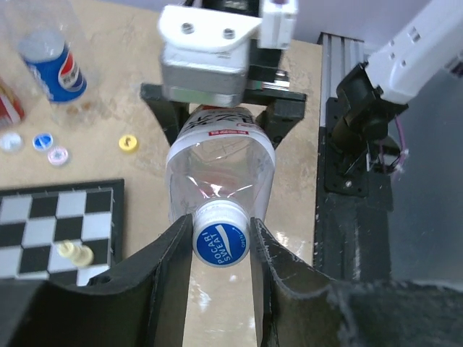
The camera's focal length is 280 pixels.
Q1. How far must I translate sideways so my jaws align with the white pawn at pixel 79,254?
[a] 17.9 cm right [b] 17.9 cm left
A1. [b] 17.9 cm left

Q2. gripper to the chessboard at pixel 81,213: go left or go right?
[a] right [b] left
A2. [b] left

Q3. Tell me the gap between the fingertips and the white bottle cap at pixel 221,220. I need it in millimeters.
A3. 11 mm

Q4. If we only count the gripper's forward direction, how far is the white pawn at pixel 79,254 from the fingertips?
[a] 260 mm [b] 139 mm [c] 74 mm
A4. [c] 74 mm

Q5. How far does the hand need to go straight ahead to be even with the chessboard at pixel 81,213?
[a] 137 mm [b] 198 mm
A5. [a] 137 mm

